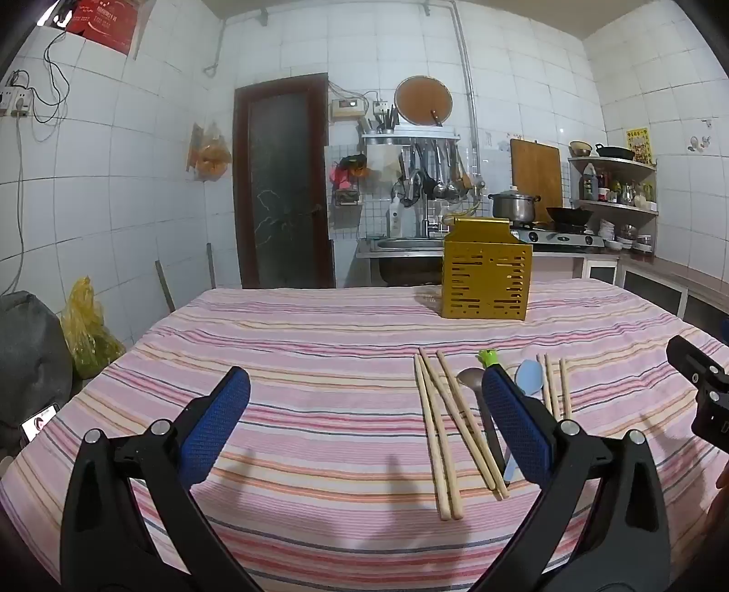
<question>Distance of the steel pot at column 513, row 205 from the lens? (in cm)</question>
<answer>126.0 centimeters</answer>
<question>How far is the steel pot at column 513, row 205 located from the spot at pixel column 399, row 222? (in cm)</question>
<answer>67.2 centimeters</answer>
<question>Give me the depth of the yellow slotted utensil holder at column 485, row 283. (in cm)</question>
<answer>43.0 centimeters</answer>
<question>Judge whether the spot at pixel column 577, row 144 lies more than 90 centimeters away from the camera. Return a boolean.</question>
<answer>true</answer>
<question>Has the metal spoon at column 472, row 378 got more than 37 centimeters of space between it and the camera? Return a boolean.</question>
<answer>false</answer>
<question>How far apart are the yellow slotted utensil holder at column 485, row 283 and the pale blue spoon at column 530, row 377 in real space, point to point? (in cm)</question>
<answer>20.4 centimeters</answer>
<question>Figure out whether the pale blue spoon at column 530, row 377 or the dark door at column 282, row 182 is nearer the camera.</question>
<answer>the pale blue spoon</answer>
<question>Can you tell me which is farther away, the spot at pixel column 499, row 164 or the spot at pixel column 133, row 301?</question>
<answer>the spot at pixel column 499, row 164</answer>
